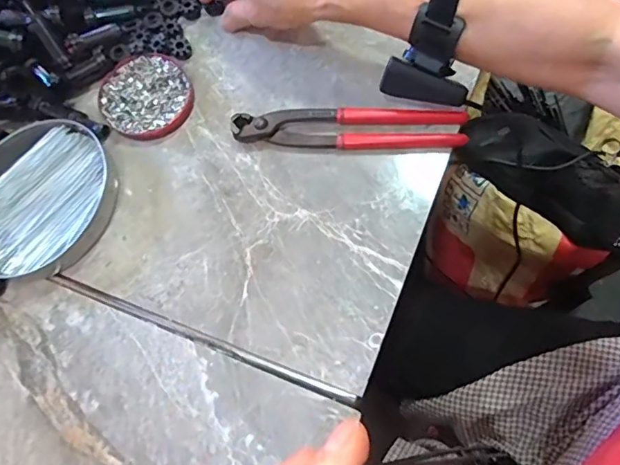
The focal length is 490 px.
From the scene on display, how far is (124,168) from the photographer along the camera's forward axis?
0.45 m

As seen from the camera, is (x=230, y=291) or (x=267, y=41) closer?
(x=230, y=291)

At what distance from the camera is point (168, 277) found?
1.342 feet

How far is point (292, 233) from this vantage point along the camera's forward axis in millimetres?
410

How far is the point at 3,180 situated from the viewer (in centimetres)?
43.8

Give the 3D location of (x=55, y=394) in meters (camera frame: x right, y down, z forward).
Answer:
(-0.192, 0.122, 0.390)

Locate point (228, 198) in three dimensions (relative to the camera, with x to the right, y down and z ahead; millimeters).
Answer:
(-68, -29, 425)

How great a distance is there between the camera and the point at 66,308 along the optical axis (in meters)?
0.41

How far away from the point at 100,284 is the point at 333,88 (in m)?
0.26

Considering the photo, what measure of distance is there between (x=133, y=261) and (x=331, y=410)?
0.657 feet

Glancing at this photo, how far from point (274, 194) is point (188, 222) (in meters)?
0.07

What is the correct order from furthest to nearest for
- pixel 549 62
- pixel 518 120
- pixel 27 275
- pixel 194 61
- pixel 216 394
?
pixel 518 120 > pixel 194 61 > pixel 27 275 > pixel 216 394 > pixel 549 62

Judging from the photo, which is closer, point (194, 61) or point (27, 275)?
point (27, 275)

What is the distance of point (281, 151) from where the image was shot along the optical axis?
43.4 centimetres

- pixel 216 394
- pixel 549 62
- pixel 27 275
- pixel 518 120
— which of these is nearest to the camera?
pixel 549 62

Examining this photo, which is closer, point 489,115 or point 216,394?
point 216,394

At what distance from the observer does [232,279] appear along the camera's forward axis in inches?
15.85

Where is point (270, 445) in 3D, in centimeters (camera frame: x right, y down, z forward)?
(-2.9, 15.6, 36.3)

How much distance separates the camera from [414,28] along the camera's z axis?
0.36 meters

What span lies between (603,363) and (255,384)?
0.35m

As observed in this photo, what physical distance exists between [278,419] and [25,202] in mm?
276

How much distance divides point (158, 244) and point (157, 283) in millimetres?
33

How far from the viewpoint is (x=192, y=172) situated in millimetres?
437
